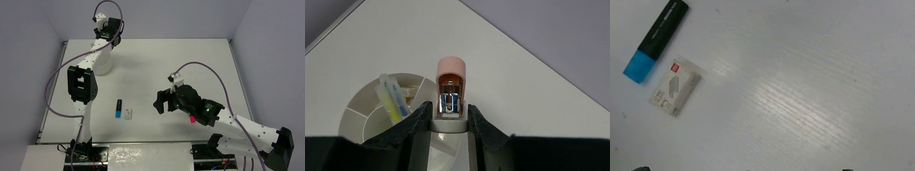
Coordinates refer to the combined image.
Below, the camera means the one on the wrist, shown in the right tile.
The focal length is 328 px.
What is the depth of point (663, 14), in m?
0.364
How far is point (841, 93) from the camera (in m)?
0.306
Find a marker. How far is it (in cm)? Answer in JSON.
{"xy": [656, 38], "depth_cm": 36.2}
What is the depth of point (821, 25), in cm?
32.0
